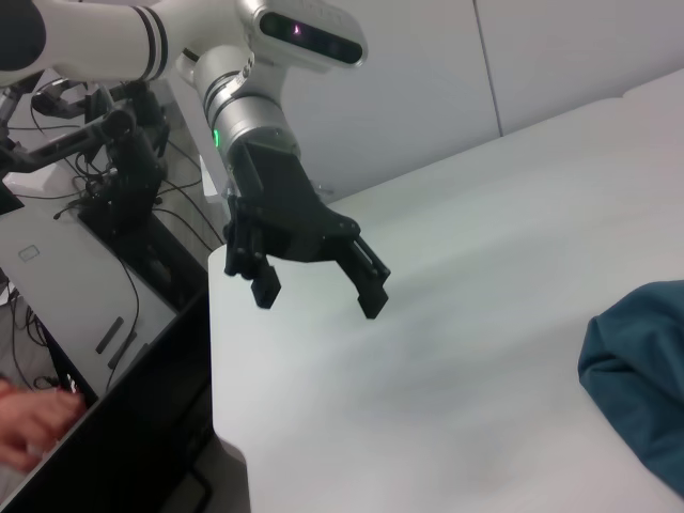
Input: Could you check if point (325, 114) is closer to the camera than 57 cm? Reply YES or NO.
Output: NO.
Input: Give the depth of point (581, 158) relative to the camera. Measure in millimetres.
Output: 749
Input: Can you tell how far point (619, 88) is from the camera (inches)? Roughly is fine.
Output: 36
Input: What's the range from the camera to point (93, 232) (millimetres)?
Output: 1780
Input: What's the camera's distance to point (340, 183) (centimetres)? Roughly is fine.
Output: 90
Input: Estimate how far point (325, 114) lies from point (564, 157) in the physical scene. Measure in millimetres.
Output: 304
